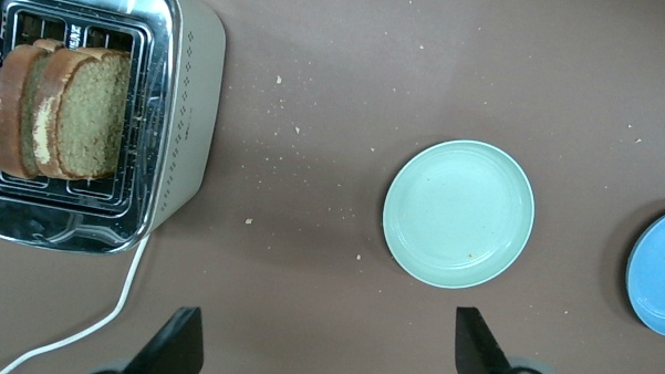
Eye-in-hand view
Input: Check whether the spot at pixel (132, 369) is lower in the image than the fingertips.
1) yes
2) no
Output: 1
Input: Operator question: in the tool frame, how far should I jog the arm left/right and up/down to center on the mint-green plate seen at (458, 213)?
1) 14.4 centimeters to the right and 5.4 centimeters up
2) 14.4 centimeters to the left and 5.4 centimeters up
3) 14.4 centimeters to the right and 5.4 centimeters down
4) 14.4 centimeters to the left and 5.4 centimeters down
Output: 3
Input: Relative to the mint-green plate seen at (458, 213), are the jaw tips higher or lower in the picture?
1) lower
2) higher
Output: 1
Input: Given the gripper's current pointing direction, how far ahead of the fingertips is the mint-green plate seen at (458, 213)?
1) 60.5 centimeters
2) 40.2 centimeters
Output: 2
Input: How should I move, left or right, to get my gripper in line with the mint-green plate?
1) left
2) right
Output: 2
